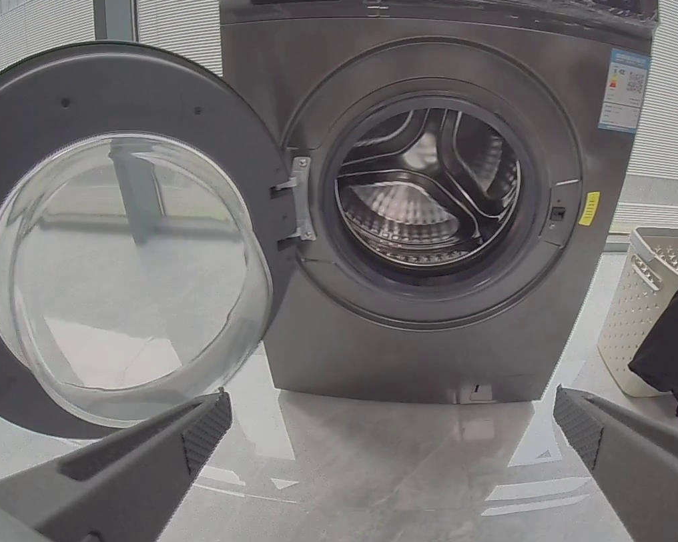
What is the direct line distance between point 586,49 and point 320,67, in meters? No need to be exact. 0.34 meters
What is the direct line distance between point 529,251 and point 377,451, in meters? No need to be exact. 0.47 meters
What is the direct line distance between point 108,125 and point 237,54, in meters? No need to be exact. 0.21 meters
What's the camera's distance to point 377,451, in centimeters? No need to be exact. 65 centimeters
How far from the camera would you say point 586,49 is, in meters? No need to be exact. 0.31 meters
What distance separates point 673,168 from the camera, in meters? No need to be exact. 1.02 meters
